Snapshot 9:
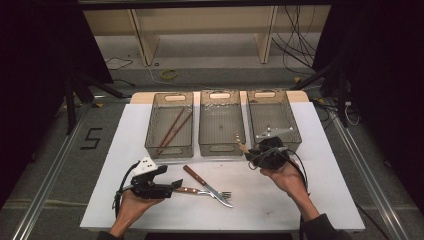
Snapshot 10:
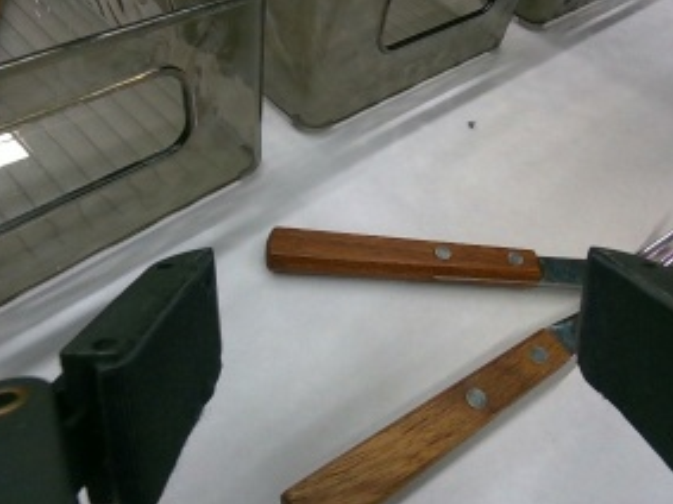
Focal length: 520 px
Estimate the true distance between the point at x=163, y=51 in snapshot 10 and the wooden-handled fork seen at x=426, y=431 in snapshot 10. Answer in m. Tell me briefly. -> Roughly 0.128 metres in a straight line.
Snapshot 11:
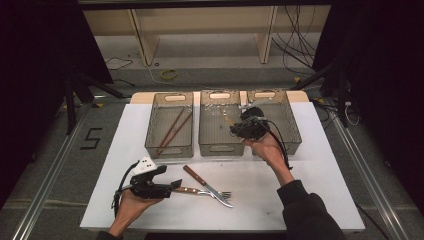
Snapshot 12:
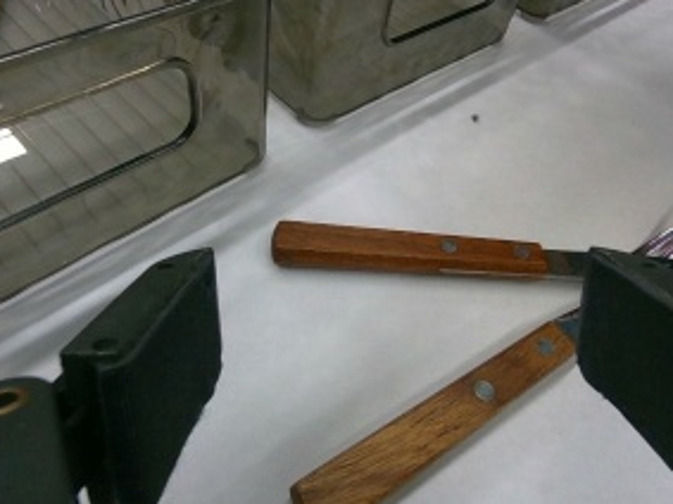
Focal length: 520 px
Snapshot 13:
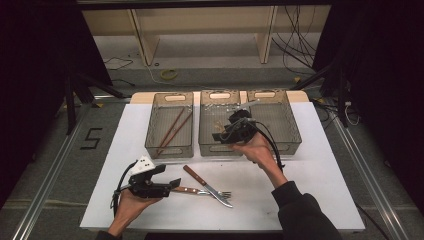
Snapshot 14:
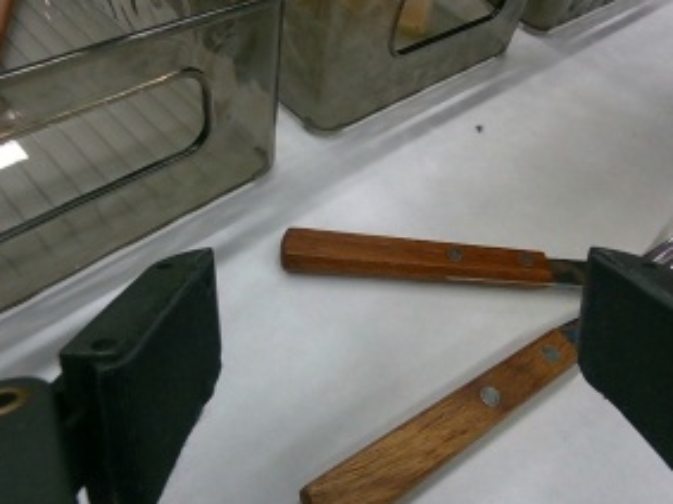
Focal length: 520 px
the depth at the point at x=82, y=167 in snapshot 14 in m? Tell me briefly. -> Around 0.200 metres.
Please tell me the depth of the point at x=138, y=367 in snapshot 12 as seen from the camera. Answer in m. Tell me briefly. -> That's 0.067 metres.
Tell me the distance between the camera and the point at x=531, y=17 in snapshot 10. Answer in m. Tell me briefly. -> I'd say 0.311 metres.
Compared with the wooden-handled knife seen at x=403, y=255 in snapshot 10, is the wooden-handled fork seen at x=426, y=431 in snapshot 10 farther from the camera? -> Nope
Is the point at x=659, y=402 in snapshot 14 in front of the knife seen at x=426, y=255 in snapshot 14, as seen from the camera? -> Yep
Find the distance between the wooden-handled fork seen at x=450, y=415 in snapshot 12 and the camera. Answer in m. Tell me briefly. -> 0.147 metres.
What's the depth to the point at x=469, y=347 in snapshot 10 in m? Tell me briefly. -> It's roughly 0.174 metres from the lens.
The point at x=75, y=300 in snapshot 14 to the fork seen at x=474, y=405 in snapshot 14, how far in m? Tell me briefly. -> Approximately 0.129 metres.
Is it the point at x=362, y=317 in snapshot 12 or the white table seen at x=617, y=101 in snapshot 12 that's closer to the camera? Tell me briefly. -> Should be the point at x=362, y=317 in snapshot 12.
